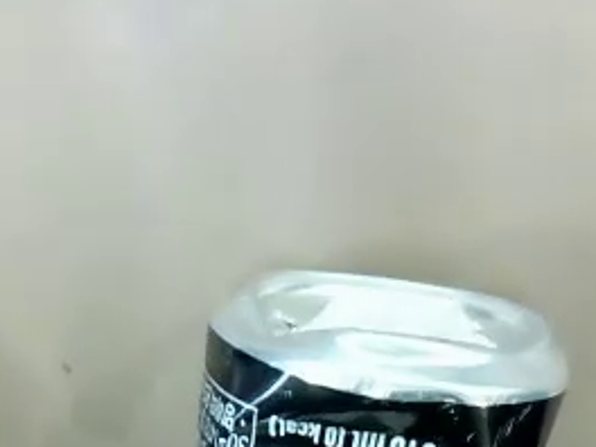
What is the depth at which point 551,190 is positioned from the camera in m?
0.145

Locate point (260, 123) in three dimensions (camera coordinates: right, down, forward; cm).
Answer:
(-0.6, -1.8, 14.3)

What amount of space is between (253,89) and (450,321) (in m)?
0.056

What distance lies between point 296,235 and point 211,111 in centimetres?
2.7

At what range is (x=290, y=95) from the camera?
0.466 ft

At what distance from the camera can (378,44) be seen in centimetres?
14.0

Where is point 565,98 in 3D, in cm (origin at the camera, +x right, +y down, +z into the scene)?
(4.8, -2.3, 14.2)

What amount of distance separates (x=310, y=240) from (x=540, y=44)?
55 mm

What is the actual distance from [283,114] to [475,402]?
66 millimetres

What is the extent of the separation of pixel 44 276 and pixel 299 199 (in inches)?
1.95

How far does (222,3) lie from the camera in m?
0.139

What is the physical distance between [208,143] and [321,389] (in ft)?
0.200

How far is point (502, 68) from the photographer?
0.141 metres

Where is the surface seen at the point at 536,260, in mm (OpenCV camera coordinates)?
(44, 6, 147)

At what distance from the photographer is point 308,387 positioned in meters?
0.097

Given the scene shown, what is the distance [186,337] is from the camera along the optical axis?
150 millimetres

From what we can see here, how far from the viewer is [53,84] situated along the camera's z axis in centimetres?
14.1

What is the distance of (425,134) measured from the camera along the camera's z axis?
14.3 centimetres
